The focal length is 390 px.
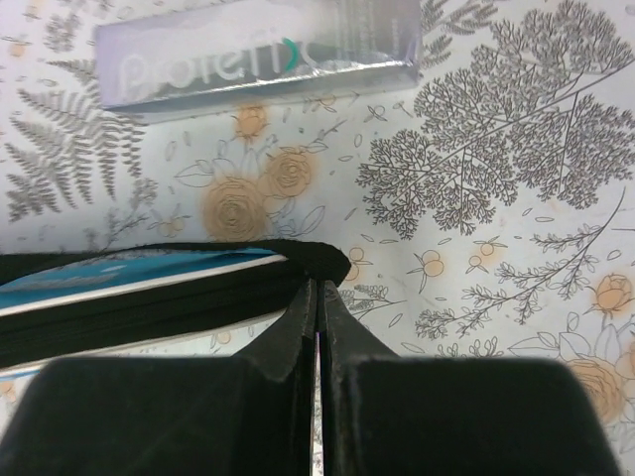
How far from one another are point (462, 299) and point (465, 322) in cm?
1.3

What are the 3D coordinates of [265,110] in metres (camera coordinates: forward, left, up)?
(0.229, 0.033, 0.078)

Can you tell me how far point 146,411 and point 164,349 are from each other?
9.53 inches

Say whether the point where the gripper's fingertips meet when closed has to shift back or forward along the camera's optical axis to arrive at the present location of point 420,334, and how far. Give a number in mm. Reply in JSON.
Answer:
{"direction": "forward", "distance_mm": 71}

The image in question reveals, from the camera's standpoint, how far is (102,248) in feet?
0.83

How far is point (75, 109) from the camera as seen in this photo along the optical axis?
0.25 m

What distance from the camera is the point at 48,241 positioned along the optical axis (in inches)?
10.28

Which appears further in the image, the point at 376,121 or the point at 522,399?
the point at 376,121

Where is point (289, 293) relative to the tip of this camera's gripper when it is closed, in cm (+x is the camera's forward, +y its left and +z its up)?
(3.3, 1.3, -0.4)

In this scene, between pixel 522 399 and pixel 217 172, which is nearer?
pixel 522 399

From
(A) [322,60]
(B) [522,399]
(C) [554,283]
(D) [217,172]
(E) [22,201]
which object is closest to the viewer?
(B) [522,399]

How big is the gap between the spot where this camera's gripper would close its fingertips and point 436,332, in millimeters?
102

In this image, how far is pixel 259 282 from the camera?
18.3 centimetres

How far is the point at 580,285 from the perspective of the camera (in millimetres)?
204

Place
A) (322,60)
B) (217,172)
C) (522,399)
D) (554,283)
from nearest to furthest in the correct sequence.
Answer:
(522,399) < (322,60) < (554,283) < (217,172)

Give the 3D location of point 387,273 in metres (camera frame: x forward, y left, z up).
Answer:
(0.222, -0.038, -0.018)

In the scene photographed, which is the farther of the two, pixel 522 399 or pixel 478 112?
pixel 478 112

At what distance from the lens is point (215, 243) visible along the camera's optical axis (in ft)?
0.77

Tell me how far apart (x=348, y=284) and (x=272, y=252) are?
57 millimetres

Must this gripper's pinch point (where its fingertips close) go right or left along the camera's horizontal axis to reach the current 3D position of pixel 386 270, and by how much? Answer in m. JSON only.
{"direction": "right", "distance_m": 0.039}

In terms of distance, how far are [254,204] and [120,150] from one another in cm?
9.7

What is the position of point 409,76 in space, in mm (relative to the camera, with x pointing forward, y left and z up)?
(196, -45, 84)

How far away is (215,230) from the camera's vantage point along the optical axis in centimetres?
23.9

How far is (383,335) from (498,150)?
120 mm

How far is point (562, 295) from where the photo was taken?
206 millimetres

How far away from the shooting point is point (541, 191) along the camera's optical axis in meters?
0.20

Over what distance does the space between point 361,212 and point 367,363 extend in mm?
192
